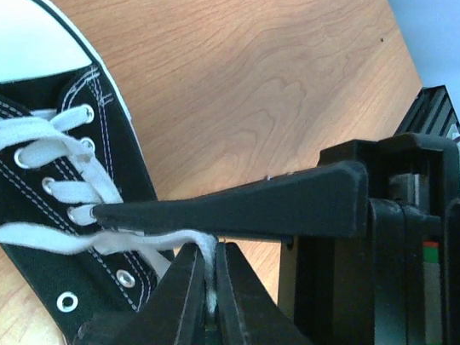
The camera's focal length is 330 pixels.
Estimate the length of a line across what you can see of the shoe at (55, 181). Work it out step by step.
Actual span ≈ 15.0 cm
Opposite edges: (55, 7), (55, 320)
Span in the image = 320 − 7 = 313 px
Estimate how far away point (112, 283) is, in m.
0.155
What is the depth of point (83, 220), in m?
0.146
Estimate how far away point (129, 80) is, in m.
0.223
